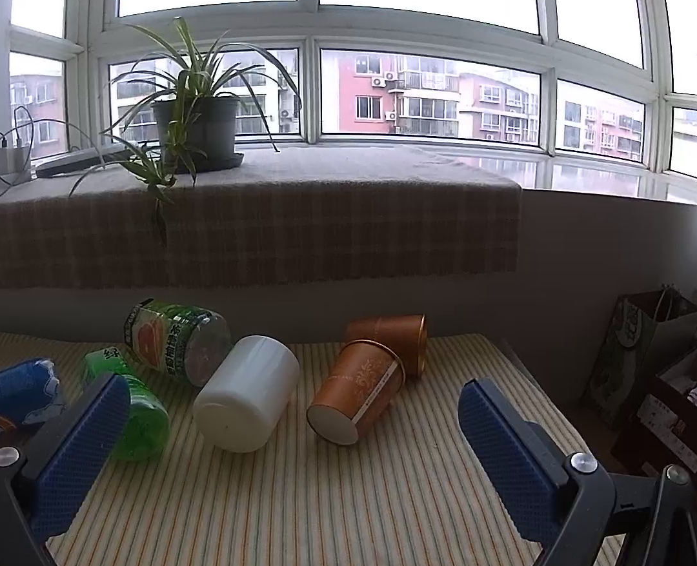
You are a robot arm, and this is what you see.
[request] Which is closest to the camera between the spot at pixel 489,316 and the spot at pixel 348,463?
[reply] The spot at pixel 348,463 is closer.
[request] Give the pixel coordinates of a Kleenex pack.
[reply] I can't answer that: there isn't a Kleenex pack in the photo.
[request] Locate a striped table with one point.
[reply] 321,533
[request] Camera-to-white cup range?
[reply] I'd say 0.307 m.
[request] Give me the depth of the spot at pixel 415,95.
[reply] Roughly 1.275 m from the viewpoint.
